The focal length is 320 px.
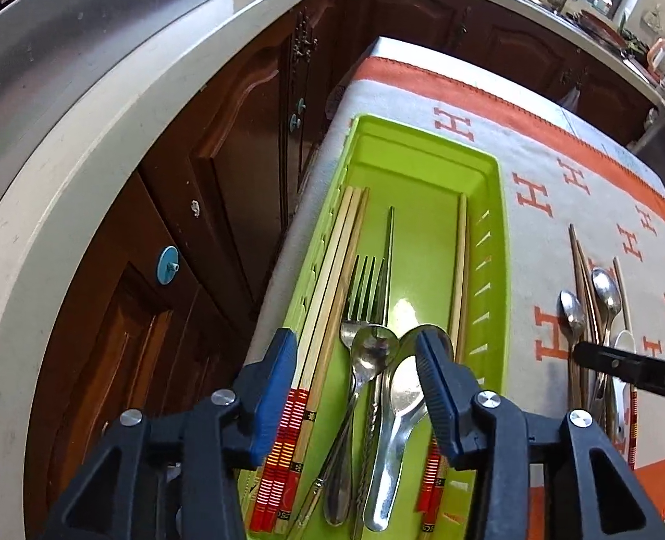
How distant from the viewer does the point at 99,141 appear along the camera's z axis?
0.121 metres

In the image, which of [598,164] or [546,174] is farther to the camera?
[598,164]

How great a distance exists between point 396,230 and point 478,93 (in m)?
0.282

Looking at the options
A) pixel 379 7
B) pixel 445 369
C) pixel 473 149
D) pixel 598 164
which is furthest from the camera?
pixel 379 7

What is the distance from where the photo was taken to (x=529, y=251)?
0.791 feet

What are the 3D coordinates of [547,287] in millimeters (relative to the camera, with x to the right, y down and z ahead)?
(180, 17, 226)

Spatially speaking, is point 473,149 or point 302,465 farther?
point 473,149

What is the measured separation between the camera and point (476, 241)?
0.717 feet

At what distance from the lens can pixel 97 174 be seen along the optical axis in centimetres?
12.8

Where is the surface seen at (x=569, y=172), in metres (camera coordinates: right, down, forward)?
(0.296, -0.120, 0.308)

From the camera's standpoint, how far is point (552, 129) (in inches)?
13.76

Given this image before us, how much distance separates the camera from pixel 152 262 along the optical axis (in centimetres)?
24.6

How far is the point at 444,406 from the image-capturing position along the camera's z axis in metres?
0.077

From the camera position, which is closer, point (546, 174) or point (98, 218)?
point (98, 218)

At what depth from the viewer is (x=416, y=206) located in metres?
0.243

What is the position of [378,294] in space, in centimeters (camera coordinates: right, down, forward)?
(2.9, 1.6, 20.3)

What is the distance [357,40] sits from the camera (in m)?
0.763

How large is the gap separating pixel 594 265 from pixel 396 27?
81.8 cm

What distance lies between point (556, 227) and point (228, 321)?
1.618ft

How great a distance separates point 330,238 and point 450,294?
0.299ft

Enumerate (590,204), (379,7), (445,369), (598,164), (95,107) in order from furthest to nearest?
(379,7) > (598,164) > (590,204) > (95,107) > (445,369)

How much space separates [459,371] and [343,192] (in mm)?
169

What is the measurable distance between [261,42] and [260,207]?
30.3cm
